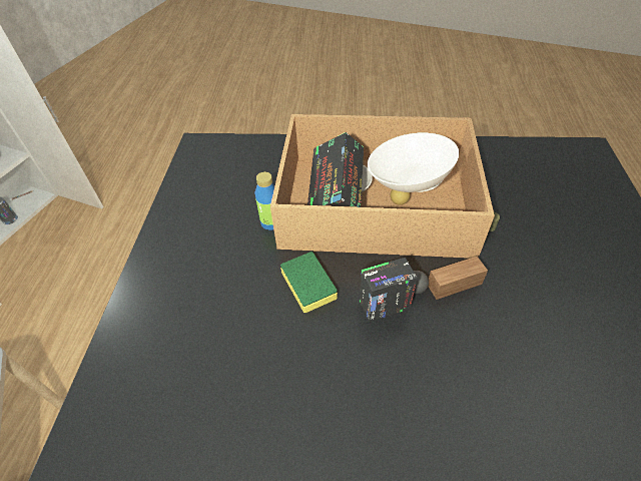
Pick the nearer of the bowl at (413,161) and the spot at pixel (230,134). The bowl at (413,161)
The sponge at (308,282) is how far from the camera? Roughly 31.8 inches
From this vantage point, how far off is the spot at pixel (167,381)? Roughly 28.4 inches
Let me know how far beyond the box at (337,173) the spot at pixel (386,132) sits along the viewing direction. Roughly 5.8 inches
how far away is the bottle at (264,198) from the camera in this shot Roughly 34.1 inches
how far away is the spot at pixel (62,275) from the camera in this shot Roughly 73.4 inches
